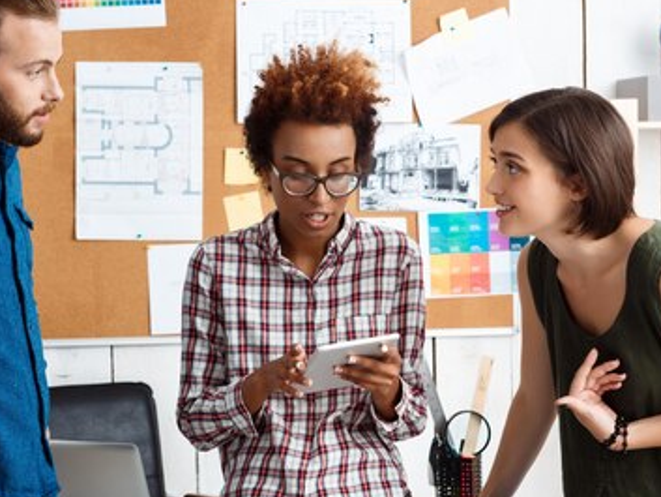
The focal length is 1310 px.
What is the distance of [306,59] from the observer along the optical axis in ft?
6.79

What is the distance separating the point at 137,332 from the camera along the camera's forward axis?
341 centimetres

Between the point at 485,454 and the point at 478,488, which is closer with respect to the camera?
the point at 478,488

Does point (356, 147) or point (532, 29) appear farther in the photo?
point (532, 29)

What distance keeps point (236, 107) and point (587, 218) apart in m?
1.63

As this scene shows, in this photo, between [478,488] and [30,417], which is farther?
[478,488]

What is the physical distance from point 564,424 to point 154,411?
141 cm

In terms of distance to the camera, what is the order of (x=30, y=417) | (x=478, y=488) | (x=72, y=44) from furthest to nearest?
(x=72, y=44)
(x=478, y=488)
(x=30, y=417)

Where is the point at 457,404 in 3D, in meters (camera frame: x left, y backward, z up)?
(-0.34, -3.57, -0.42)

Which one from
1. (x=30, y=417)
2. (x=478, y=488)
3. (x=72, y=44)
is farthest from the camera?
(x=72, y=44)

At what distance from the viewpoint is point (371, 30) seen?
3483 mm

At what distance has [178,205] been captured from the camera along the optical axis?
341 centimetres

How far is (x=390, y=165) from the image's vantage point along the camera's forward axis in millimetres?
3503

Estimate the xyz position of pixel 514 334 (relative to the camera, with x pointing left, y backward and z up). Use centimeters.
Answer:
(-50, -359, -23)

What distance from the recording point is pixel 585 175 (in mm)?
1932

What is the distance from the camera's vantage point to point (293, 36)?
3443mm

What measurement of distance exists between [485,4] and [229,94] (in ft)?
2.41

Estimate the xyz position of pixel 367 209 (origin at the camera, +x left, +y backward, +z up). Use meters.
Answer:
(-0.10, -3.50, 0.10)

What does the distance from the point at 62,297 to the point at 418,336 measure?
1.57 m

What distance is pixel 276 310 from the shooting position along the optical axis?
201 cm

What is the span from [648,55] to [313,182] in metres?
1.93

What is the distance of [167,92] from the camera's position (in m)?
3.39

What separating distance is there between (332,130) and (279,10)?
1.52 metres
